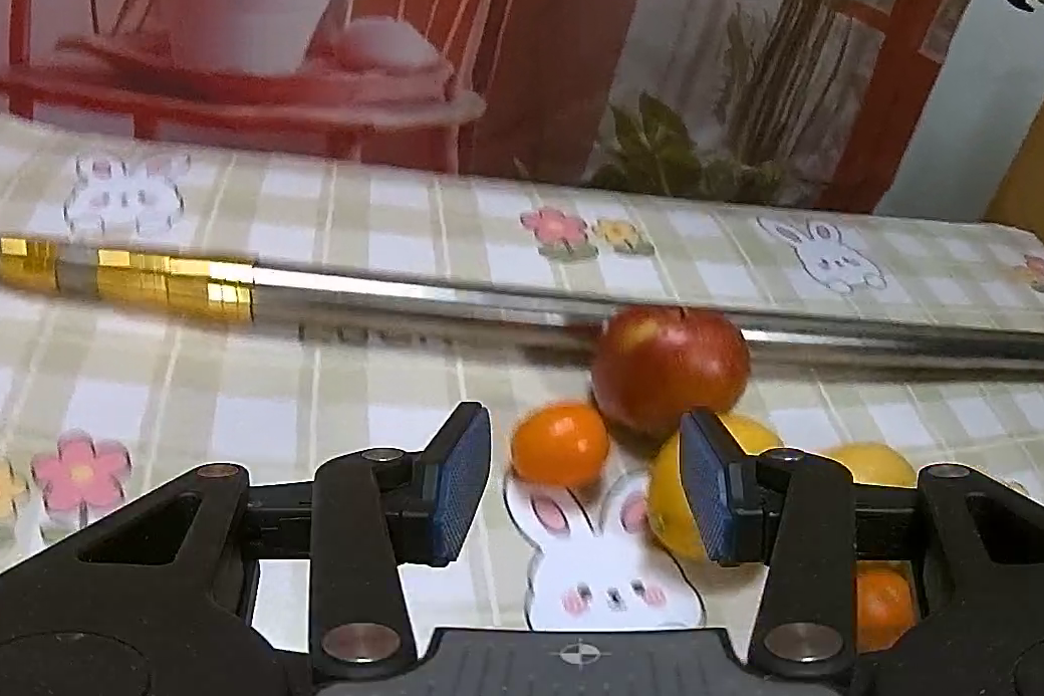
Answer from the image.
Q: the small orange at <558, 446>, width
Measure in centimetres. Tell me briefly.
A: A grasp on the small orange at <558, 446> requires a jaw opening of about 3.9 centimeters.
